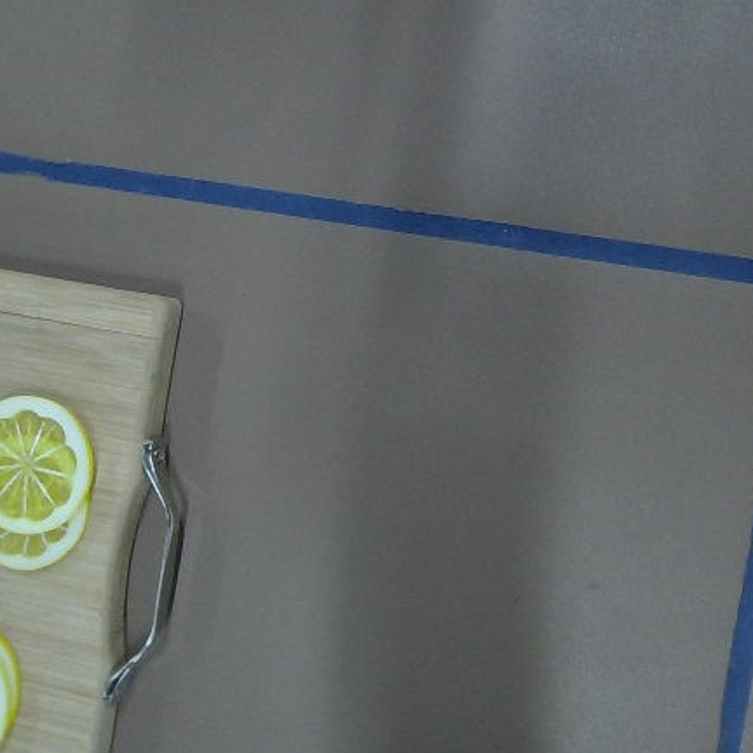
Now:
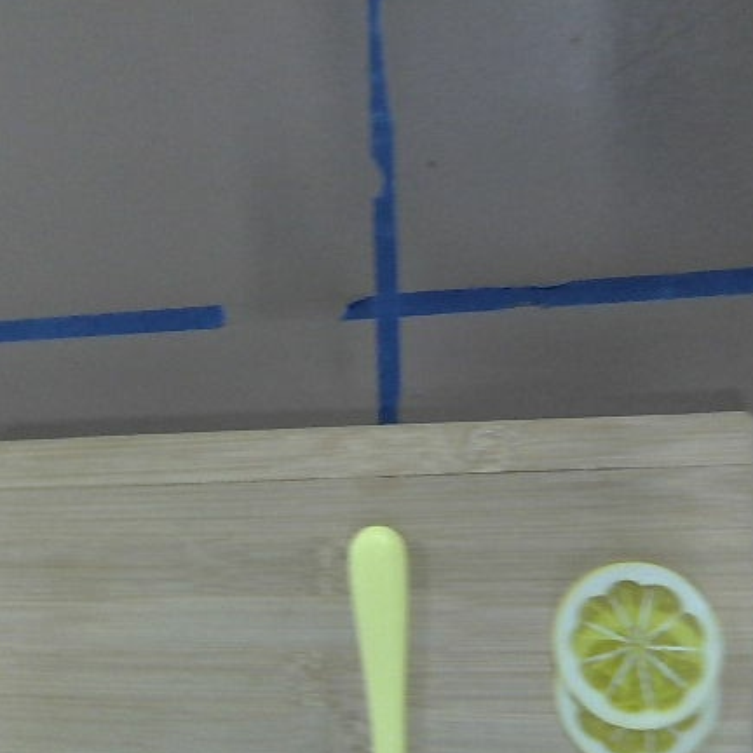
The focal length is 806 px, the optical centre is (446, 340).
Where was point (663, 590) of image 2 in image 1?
[55, 424]
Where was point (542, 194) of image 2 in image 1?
[66, 82]
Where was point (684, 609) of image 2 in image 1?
[66, 442]
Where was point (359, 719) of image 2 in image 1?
out of view
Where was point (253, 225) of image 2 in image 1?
out of view
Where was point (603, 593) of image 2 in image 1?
[11, 418]
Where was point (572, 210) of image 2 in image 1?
[86, 100]
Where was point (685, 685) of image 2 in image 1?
[54, 504]
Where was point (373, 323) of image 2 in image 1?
out of view
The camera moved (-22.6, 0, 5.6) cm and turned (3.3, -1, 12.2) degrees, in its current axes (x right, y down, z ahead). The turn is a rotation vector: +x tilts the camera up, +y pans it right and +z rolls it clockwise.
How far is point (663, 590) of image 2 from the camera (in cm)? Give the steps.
Same point in image 1: (55, 424)
Lens distortion: small
Without the rotation = (55, 424) rotated by (-3.3, 1, -12.2) degrees = (100, 550)
Shift in x = 100 − 663 = -563 px
Pixels from centre = 100 − 446 = -346 px
Depth = (focal length × move right − pixels from centre × move ahead) / shift = (806 × (-22.6) − (-346) × 5.6) / (-563) = (-18215.6 − (-1937.6)) / (-563) = -16278 / (-563) = 28.9 cm
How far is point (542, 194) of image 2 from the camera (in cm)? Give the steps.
Same point in image 1: (66, 82)
Lens distortion: small
Without the rotation = (66, 82) rotated by (-3.3, 1, -12.2) degrees = (48, 216)
Shift in x = 48 − 542 = -494 px
Pixels from centre = 48 − 446 = -398 px
Depth = (focal length × move right − pixels from centre × move ahead) / shift = (806 × (-22.6) − (-398) × 5.6) / (-494) = (-18215.6 − (-2228.8)) / (-494) = -15986.8 / (-494) = 32.4 cm
